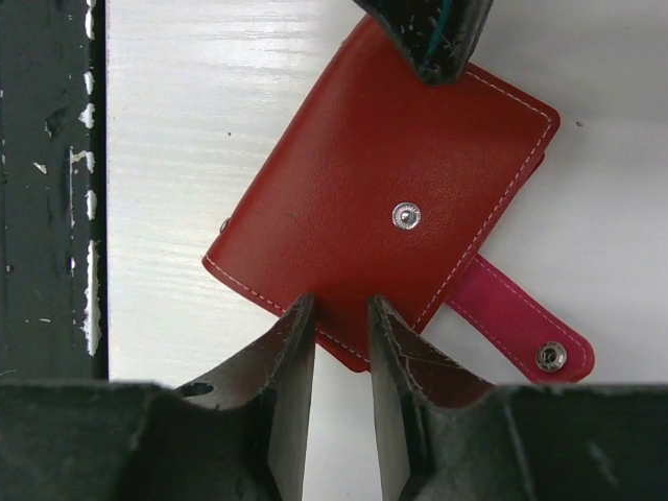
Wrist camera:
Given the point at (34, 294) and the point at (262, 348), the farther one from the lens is the point at (34, 294).
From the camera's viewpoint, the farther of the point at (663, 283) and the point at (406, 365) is the point at (663, 283).
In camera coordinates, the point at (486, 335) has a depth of 0.15 m.
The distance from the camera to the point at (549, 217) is 0.15 m.
